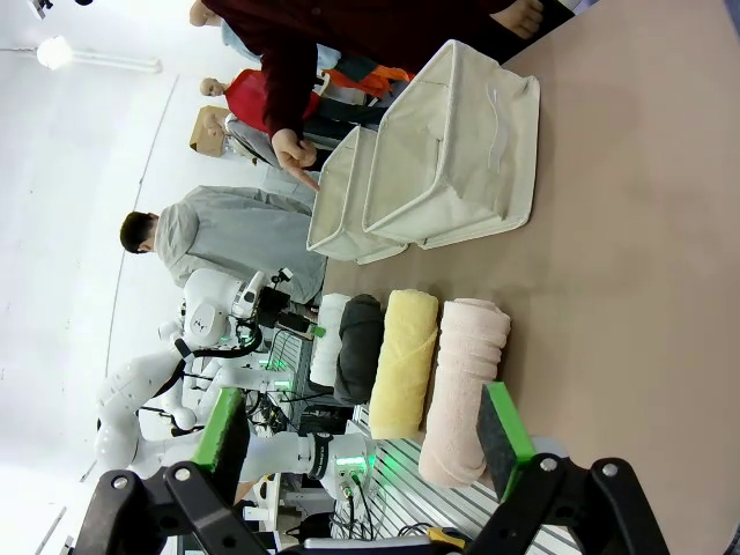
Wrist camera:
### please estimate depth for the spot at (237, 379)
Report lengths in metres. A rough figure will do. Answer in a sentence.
In camera coordinates, the spot at (237, 379) has a depth of 2.11 metres.

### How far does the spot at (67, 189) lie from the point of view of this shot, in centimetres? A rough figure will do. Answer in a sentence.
Looking through the camera, the spot at (67, 189) is about 395 centimetres away.

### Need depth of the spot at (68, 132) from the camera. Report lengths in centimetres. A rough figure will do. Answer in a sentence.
Relative to the camera, the spot at (68, 132) sits at a depth of 391 centimetres.

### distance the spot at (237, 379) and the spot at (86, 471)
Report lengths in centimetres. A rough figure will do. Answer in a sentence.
The spot at (237, 379) and the spot at (86, 471) are 300 centimetres apart.

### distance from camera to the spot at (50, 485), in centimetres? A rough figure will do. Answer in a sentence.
From the lens, the spot at (50, 485) is about 287 centimetres away.

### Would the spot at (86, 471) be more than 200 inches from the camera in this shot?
no

